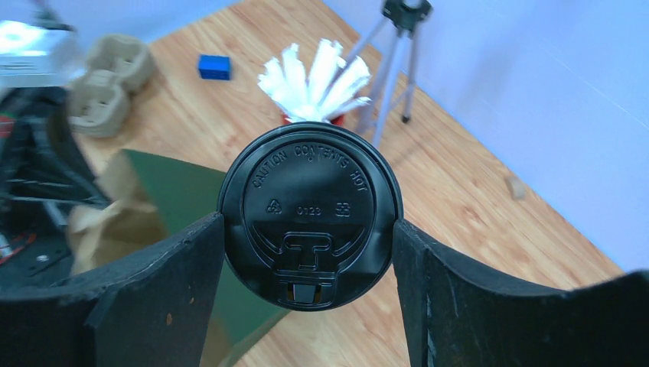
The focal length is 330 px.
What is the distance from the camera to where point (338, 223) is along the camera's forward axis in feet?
0.47

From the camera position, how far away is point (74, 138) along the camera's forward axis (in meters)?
0.29

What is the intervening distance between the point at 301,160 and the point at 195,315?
72mm

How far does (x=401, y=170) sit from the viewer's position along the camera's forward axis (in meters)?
0.67

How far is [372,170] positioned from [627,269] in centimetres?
77.2

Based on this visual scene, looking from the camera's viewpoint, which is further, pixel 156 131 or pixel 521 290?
pixel 156 131

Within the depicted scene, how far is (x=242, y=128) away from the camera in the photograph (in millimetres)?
672

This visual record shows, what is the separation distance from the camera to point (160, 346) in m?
0.09

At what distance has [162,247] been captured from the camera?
0.10 metres

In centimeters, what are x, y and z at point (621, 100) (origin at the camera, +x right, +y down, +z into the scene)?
(44.8, -12.1, 48.6)

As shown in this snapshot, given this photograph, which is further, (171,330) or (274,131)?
(274,131)

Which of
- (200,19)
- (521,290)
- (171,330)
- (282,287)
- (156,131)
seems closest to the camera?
(521,290)

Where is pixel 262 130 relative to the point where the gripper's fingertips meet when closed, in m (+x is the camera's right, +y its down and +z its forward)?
(-0.114, -0.124, 0.526)

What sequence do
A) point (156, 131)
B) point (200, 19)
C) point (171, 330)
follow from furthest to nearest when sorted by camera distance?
point (200, 19) > point (156, 131) > point (171, 330)

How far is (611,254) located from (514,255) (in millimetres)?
201

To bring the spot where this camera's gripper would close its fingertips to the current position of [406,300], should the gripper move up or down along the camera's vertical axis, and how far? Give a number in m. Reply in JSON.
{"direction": "down", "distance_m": 0.025}

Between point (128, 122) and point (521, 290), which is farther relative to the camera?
point (128, 122)

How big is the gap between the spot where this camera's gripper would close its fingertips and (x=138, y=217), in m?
0.28

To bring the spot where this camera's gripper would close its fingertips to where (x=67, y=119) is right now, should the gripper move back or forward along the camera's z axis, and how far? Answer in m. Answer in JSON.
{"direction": "forward", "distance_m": 0.130}

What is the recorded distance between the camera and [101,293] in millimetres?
65

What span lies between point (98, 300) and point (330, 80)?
0.50 meters

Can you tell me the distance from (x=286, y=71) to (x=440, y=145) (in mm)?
389

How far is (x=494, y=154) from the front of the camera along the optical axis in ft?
2.35

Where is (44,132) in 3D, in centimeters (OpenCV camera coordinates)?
(-21.3, -3.8, 25.1)

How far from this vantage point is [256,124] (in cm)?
67.9

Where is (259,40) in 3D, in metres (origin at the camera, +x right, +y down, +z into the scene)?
(-0.145, -0.335, 0.773)

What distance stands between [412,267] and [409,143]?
2.042ft
